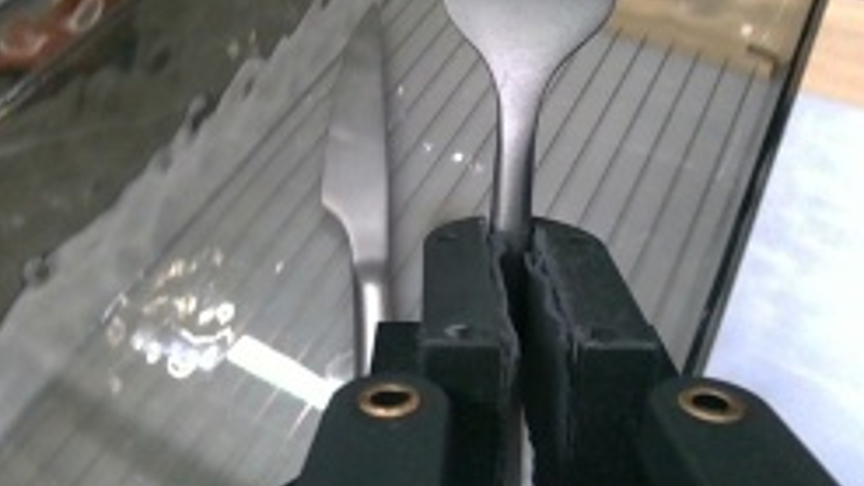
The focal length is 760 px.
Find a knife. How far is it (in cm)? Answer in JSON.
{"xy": [355, 166], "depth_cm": 24.9}
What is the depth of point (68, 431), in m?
0.199
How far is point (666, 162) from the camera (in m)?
0.245
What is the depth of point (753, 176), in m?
0.147
